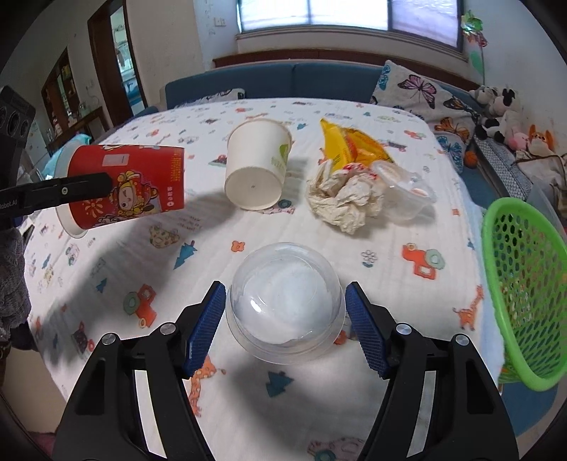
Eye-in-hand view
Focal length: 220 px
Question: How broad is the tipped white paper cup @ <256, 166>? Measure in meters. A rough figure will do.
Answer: Something like 0.06 meters.

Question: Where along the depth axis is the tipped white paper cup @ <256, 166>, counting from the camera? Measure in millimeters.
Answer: The depth is 174 millimeters.

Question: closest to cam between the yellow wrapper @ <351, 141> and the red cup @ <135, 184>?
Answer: That's the red cup.

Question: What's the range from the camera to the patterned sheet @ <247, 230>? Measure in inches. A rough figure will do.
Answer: Close to 8 inches.

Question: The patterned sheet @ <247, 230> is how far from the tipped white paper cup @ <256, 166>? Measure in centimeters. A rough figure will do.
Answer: They're about 6 centimeters apart.

